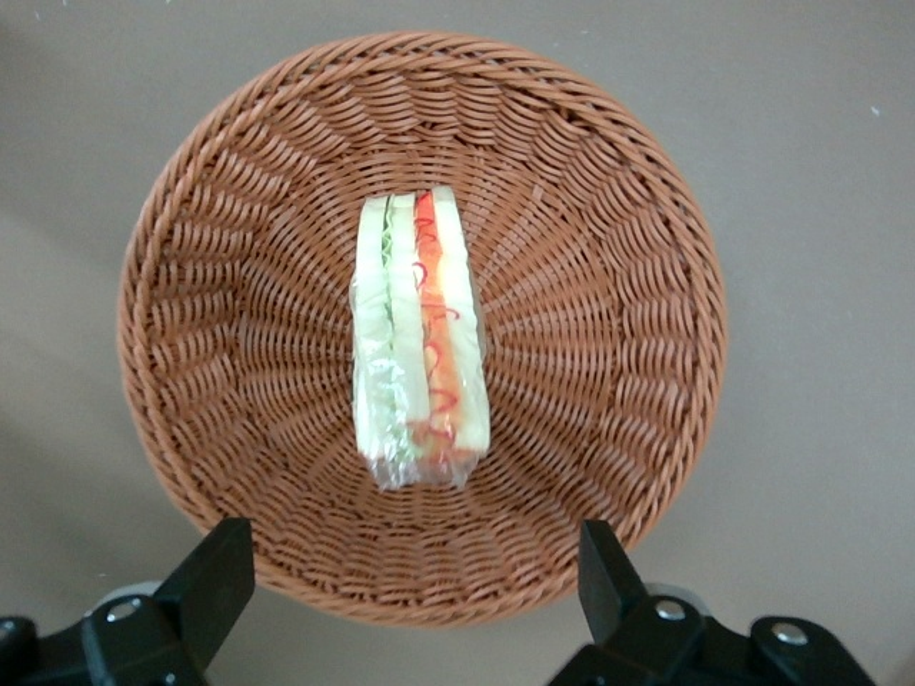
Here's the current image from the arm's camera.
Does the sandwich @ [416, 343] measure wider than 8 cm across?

Nope

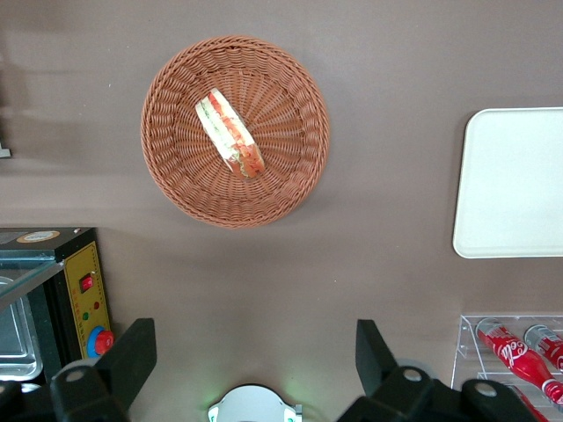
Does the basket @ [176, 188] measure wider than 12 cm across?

Yep

